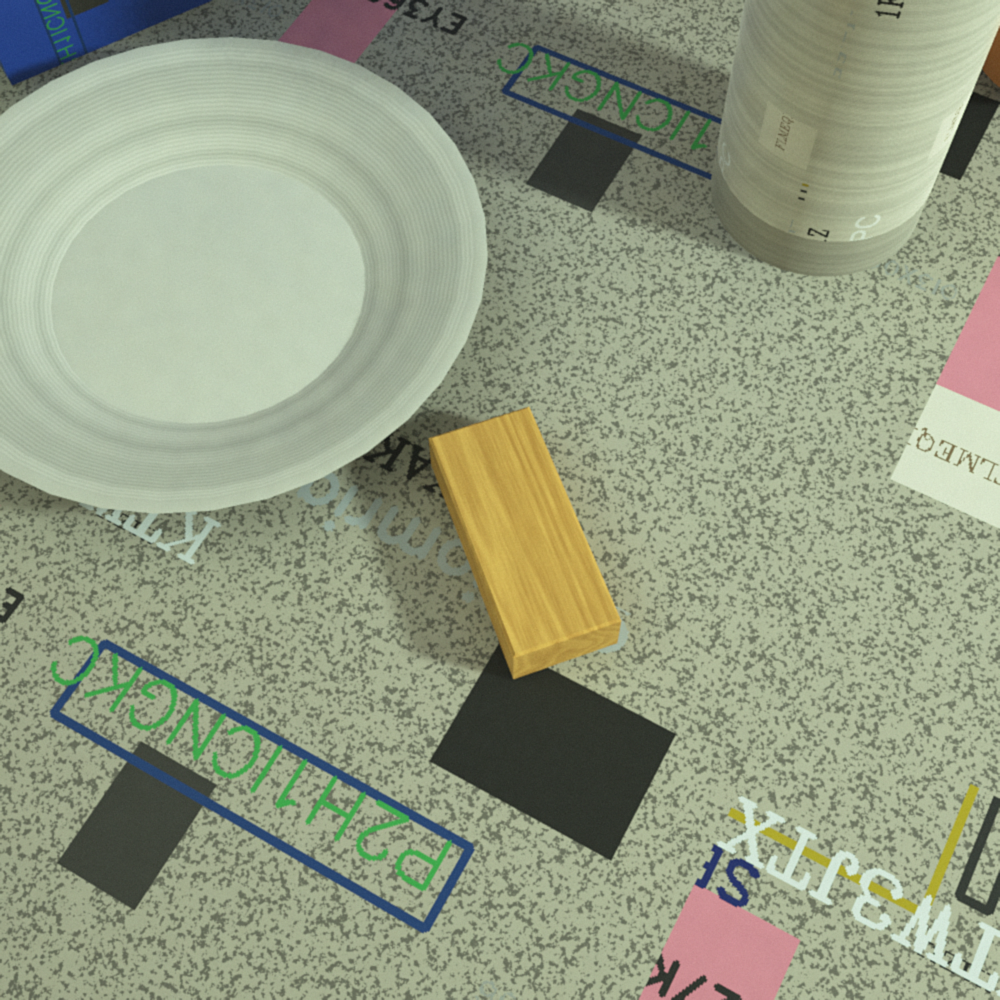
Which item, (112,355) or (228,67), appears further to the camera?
(228,67)

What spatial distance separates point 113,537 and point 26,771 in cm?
5.8

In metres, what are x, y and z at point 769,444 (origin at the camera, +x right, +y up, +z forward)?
(0.066, 0.014, 0.341)

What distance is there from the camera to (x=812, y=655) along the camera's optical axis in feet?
1.04

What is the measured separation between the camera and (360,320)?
353 mm

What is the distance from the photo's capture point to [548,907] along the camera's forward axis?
0.29 m

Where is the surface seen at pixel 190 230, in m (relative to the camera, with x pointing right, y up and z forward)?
(-0.082, 0.072, 0.367)

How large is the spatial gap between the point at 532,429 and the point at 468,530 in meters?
0.03

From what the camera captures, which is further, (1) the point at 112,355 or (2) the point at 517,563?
(1) the point at 112,355

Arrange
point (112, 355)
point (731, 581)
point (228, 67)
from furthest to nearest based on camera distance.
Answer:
point (228, 67), point (112, 355), point (731, 581)

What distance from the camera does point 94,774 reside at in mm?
305

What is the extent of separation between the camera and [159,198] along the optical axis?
1.220 feet

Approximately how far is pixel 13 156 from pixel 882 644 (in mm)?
253

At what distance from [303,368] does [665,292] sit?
0.10 meters

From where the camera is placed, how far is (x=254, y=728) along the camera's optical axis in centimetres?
30.9

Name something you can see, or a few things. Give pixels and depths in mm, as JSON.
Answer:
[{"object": "plate", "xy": [223, 272], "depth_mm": 361}]

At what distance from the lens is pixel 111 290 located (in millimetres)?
358

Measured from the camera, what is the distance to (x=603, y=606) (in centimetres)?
30.5
